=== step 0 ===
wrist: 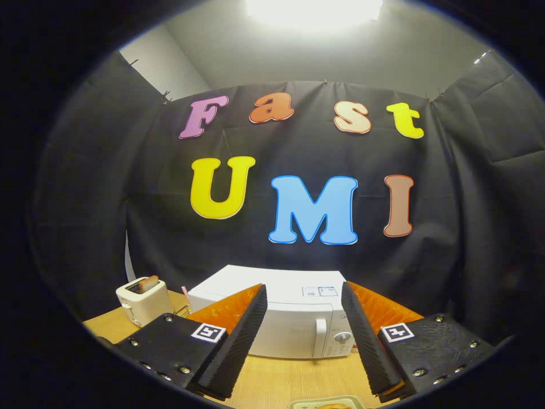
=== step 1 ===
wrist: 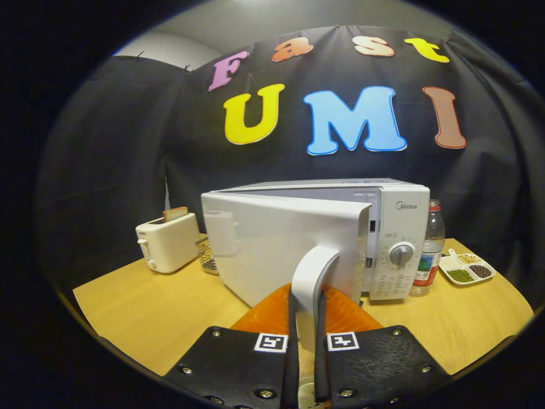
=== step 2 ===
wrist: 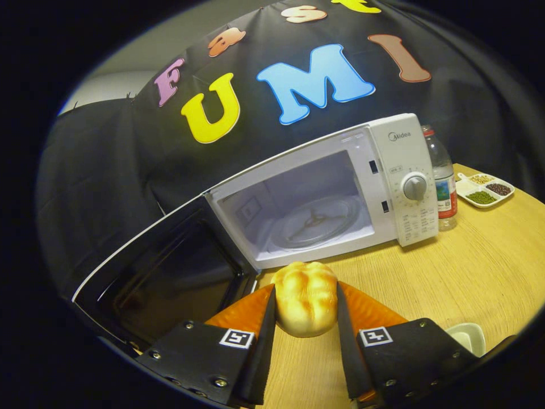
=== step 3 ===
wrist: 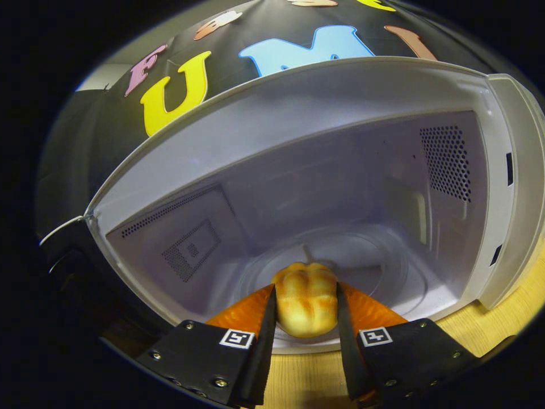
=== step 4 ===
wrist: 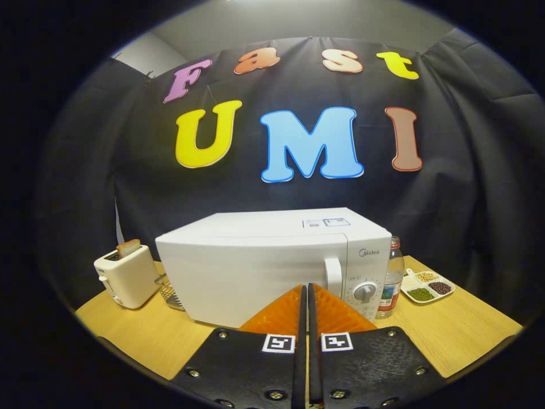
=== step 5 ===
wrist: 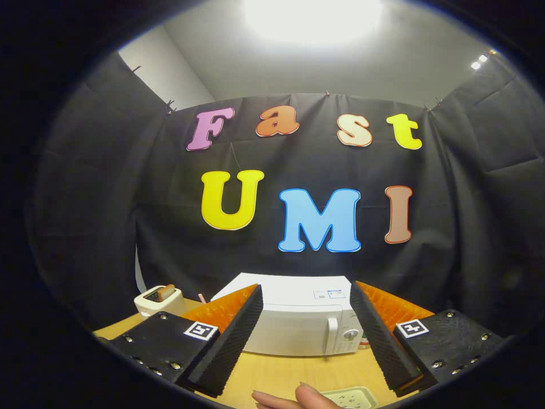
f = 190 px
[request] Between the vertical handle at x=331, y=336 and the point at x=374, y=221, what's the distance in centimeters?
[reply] 55.2cm
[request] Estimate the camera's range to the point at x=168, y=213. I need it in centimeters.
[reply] 85.0cm
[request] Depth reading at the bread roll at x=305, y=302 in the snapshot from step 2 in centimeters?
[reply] 10.9cm
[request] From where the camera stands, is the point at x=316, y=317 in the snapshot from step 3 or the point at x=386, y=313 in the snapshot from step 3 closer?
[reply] the point at x=386, y=313 in the snapshot from step 3
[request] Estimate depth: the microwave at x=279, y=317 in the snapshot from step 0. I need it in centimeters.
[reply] 31.8cm
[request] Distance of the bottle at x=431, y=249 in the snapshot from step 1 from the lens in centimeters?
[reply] 21.6cm
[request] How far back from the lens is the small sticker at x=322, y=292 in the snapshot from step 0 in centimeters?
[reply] 40.5cm
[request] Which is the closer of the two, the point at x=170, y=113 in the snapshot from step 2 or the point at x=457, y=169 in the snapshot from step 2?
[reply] the point at x=457, y=169 in the snapshot from step 2
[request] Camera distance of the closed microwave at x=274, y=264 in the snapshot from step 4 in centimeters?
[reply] 25.3cm
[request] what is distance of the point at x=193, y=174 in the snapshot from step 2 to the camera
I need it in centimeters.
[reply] 79.3cm
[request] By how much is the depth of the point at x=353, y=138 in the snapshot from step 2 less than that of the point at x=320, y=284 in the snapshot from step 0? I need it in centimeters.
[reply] 23.9cm
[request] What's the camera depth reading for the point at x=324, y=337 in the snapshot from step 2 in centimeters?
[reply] 19.1cm
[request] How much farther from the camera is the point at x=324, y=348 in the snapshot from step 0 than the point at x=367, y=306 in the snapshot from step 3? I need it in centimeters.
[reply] 21.1cm
